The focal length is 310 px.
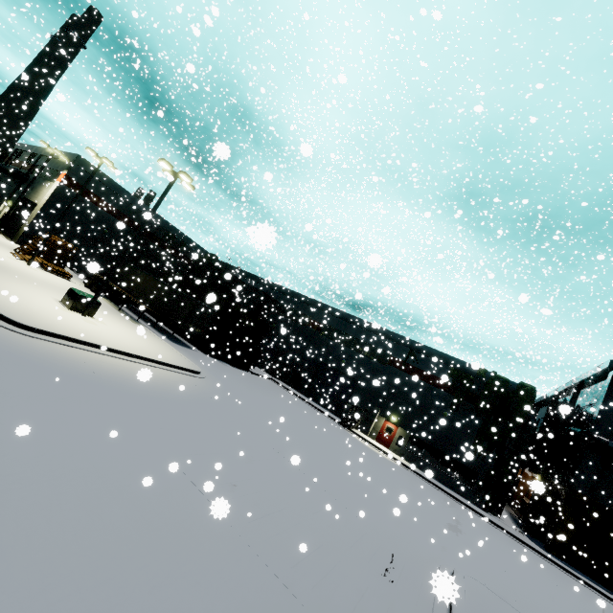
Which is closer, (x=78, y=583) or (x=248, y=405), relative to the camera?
(x=78, y=583)

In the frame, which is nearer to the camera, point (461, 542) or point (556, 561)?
point (461, 542)

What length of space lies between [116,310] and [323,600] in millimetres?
24212

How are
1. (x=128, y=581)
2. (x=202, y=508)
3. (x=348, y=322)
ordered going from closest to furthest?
(x=128, y=581) → (x=202, y=508) → (x=348, y=322)

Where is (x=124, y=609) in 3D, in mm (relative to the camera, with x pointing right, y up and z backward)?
(-2509, -4169, -4215)

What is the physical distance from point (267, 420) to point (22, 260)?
22286mm

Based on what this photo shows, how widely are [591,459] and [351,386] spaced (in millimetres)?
20053

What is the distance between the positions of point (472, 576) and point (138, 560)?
11806 millimetres

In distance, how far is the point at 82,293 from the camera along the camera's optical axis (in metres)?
17.5

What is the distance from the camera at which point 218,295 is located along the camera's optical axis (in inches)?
1240

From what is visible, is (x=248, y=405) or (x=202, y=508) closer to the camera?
(x=202, y=508)

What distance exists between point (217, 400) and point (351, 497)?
7.97m

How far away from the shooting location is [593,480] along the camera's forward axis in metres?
23.4

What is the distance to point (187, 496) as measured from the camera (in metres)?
7.28

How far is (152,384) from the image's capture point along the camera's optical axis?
13.3 metres

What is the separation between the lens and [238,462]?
10.5 m

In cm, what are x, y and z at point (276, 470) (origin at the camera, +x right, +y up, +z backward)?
(-113, -615, -1148)

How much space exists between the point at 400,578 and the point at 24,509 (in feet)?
31.0

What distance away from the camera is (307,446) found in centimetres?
1683

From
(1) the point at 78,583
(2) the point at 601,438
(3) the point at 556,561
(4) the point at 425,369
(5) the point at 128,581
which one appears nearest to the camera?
(1) the point at 78,583

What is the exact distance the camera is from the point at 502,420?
26844mm

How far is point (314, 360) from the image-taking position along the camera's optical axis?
120 ft

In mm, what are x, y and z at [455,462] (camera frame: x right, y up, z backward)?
(13242, -13838, -27250)
